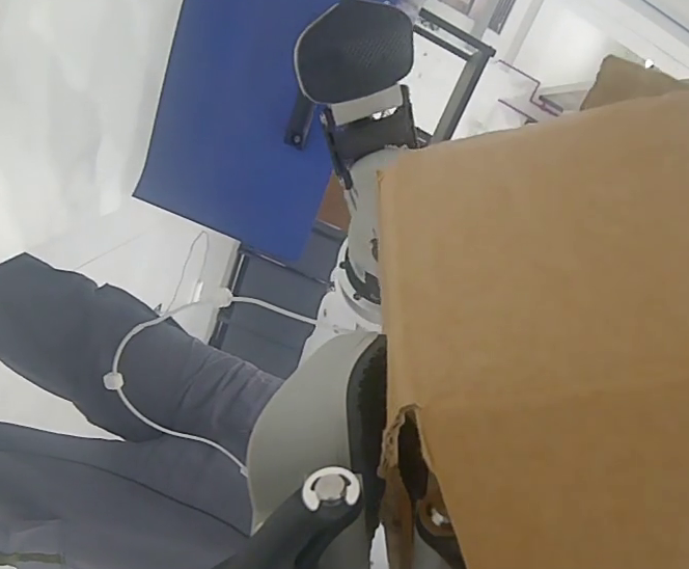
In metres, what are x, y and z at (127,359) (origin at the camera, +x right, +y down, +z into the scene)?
(-0.339, 0.117, 0.796)

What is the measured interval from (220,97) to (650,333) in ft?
1.882

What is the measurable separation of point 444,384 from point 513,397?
10 millimetres

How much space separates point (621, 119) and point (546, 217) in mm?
40

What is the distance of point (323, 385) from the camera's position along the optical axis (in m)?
0.109

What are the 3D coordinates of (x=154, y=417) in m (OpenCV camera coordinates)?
(-0.291, 0.202, 0.758)

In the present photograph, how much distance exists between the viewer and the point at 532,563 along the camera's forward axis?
0.057m

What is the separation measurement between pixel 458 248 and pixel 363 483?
0.050 meters

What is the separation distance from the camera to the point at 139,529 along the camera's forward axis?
0.644 metres

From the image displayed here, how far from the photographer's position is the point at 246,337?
4.356 metres

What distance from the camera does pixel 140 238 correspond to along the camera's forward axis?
2.516 metres

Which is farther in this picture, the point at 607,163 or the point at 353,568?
the point at 607,163

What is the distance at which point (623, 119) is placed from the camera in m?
0.119

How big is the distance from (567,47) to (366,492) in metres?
7.761

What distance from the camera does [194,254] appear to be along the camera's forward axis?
3563 millimetres

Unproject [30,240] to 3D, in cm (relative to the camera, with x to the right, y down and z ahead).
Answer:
(-23.5, -3.2, 40.0)

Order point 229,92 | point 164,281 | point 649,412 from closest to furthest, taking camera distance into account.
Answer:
point 649,412
point 229,92
point 164,281

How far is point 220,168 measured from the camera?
610 mm

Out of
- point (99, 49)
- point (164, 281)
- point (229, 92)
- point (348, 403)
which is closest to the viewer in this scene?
point (348, 403)

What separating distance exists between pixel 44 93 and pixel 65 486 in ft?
1.789

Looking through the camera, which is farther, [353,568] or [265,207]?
[265,207]

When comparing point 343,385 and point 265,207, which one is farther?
point 265,207

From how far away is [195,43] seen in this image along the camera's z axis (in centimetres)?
55.7
